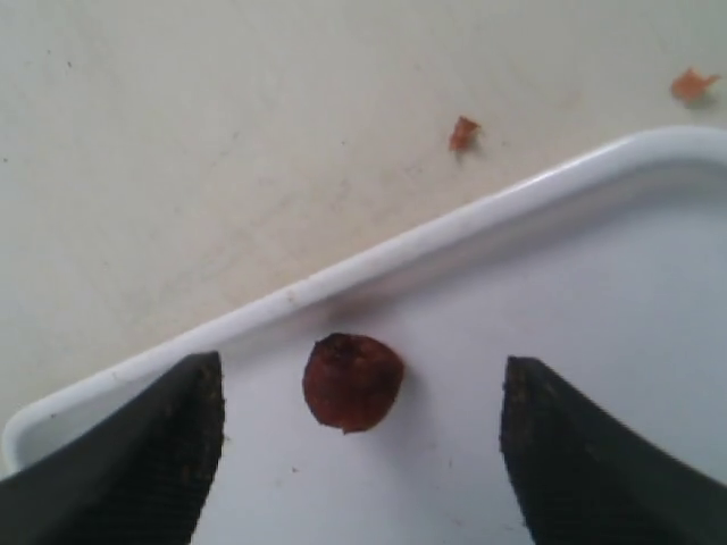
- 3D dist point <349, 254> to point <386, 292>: 1.4 cm
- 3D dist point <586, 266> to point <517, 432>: 4.6 cm
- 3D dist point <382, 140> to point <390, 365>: 5.8 cm
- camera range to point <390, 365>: 14.6 cm
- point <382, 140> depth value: 13.5 cm
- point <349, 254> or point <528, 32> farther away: point <349, 254>
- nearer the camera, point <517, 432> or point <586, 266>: point <517, 432>
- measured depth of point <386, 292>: 14.8 cm
